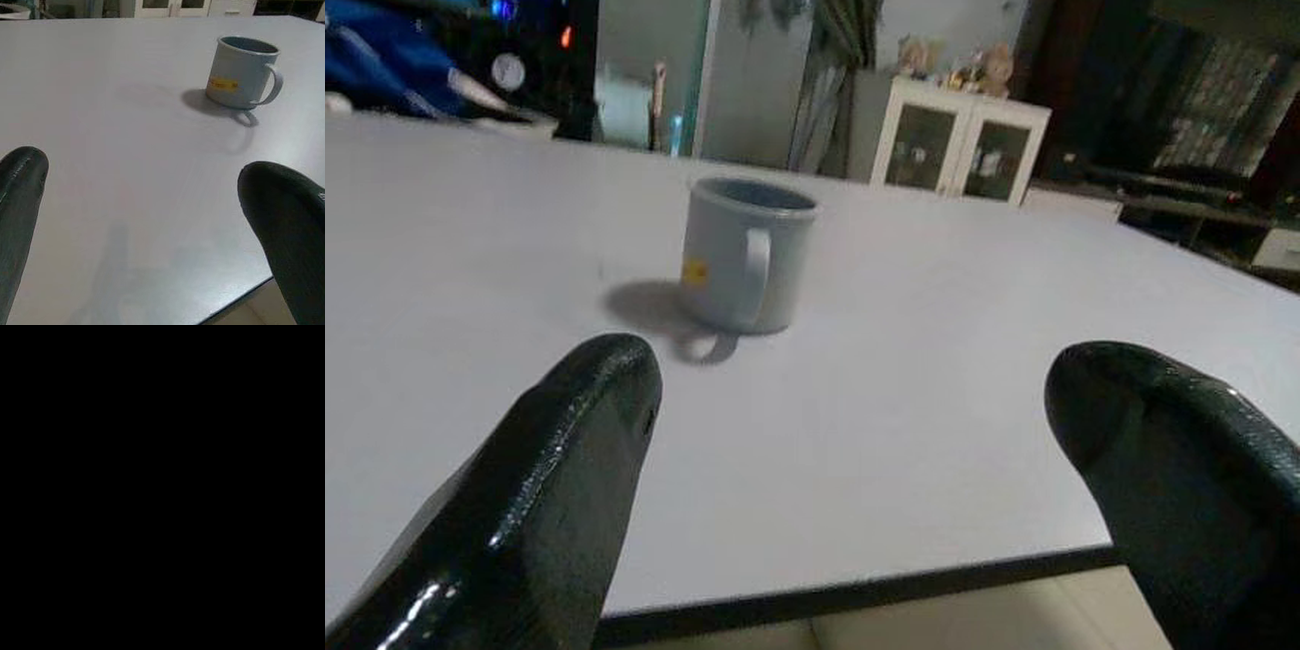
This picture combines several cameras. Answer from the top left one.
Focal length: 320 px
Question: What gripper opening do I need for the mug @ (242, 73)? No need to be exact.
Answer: 4 inches

